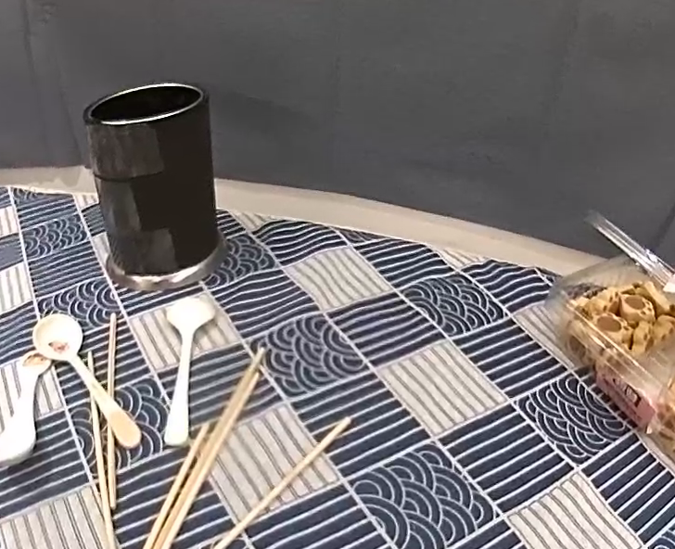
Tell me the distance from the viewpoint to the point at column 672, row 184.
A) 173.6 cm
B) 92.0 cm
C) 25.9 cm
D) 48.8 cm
D)

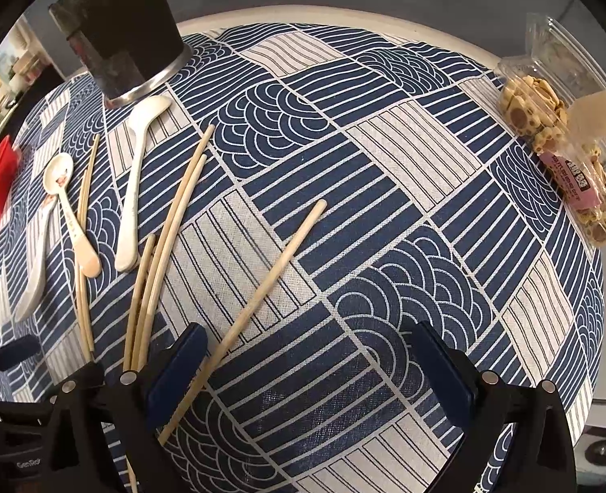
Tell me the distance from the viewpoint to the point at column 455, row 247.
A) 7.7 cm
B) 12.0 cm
B)

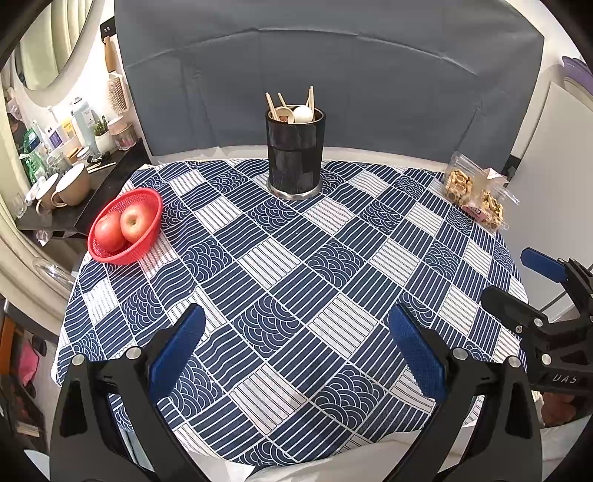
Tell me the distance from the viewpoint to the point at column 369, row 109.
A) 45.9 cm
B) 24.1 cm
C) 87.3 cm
A)

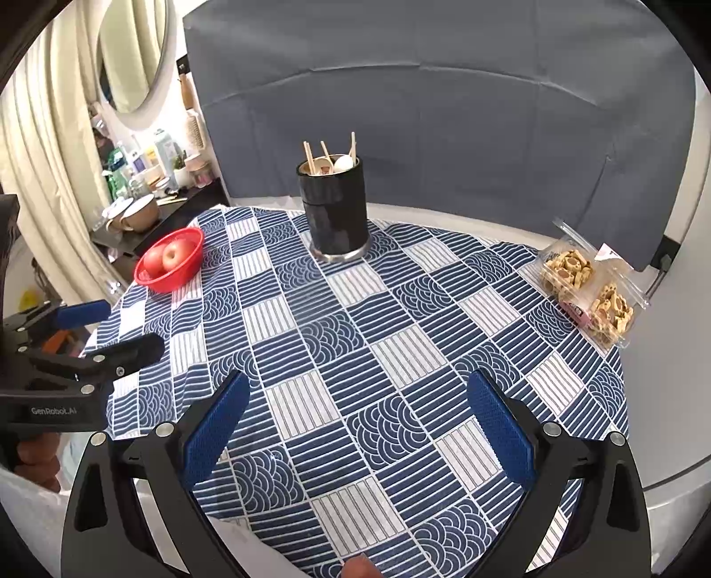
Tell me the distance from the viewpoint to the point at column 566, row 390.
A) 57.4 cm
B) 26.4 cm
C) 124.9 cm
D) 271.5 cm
B)

